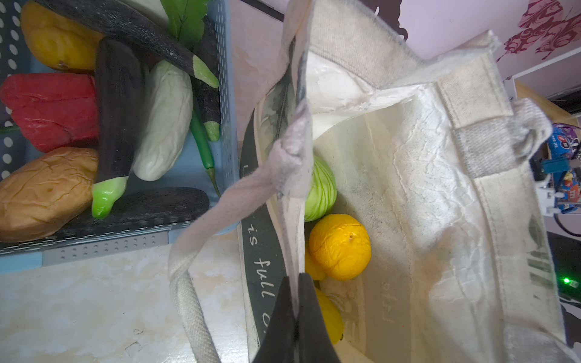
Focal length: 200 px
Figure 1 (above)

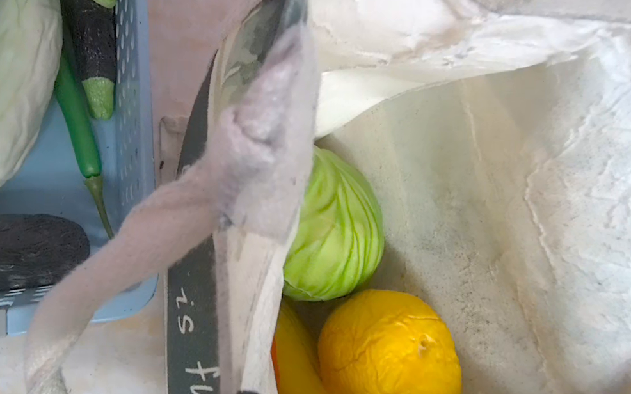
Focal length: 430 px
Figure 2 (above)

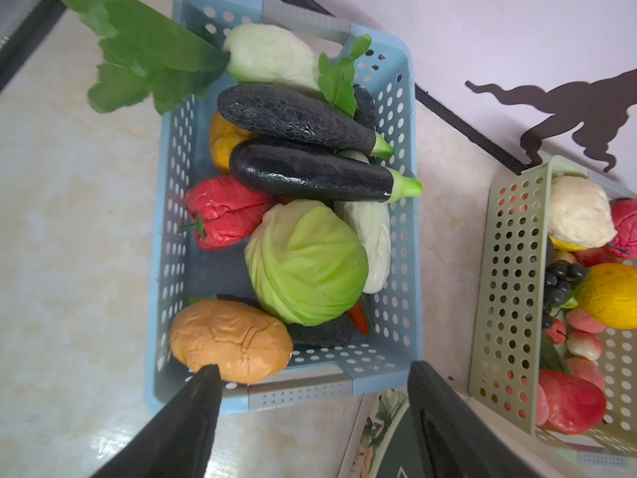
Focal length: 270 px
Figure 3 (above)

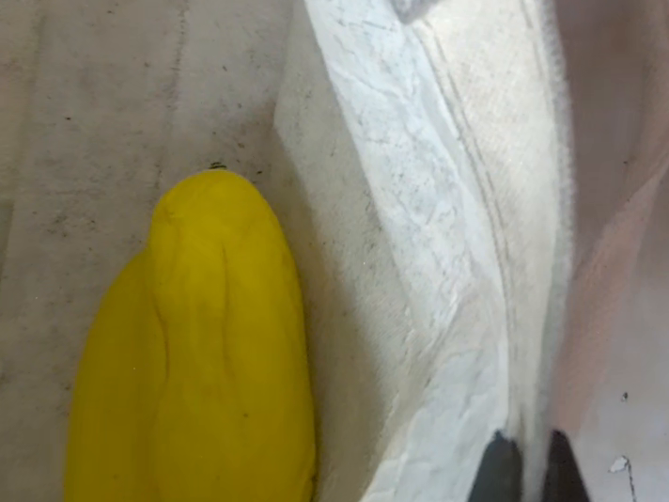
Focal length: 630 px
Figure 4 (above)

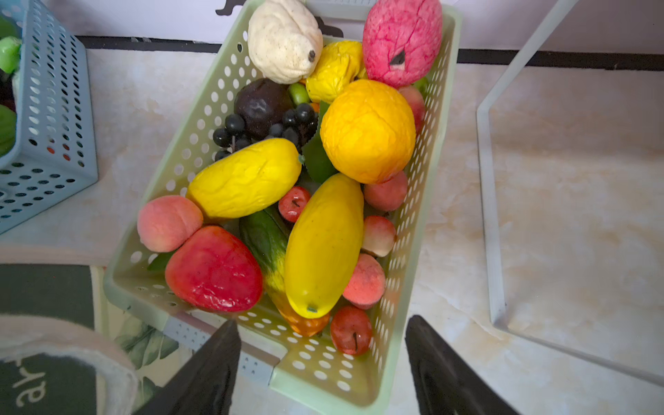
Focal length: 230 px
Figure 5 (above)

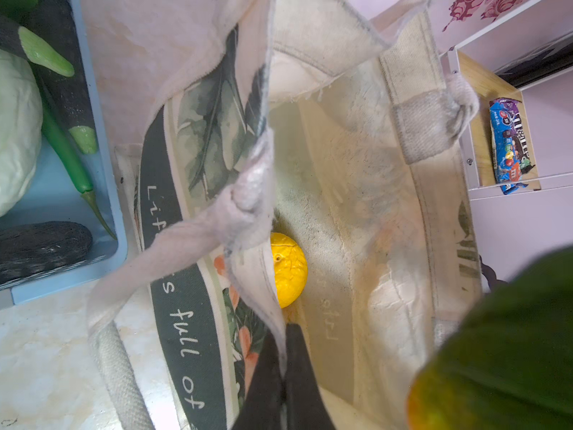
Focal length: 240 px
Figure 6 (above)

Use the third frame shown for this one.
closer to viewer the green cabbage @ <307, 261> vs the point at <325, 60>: The green cabbage @ <307, 261>
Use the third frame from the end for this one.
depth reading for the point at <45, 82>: 10.2 inches
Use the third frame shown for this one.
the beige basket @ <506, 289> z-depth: 12.7 inches
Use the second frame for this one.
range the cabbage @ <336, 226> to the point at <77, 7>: 7.8 inches
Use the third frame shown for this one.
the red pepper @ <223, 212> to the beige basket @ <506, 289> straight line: 12.9 inches
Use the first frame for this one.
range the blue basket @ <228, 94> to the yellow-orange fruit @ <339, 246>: 8.0 inches
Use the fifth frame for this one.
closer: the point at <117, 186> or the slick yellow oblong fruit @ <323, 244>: The slick yellow oblong fruit @ <323, 244>
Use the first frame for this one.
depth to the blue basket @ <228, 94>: 8.9 inches
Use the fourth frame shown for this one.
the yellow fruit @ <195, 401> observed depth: 9.2 inches
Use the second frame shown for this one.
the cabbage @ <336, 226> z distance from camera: 9.3 inches
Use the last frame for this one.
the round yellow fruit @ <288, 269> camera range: 9.6 inches
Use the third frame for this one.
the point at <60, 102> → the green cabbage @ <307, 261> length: 10.5 inches
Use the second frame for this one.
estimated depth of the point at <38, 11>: 8.0 inches
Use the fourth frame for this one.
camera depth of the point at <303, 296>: 10.0 inches
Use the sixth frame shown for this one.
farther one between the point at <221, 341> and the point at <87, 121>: The point at <87, 121>
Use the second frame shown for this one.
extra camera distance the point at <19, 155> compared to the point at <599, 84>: 1.6 inches
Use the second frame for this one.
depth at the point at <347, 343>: 9.1 inches
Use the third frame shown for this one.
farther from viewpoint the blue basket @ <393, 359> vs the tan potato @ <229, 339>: The blue basket
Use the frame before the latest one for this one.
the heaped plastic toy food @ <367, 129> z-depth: 6.4 inches
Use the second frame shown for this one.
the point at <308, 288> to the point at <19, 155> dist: 6.9 inches
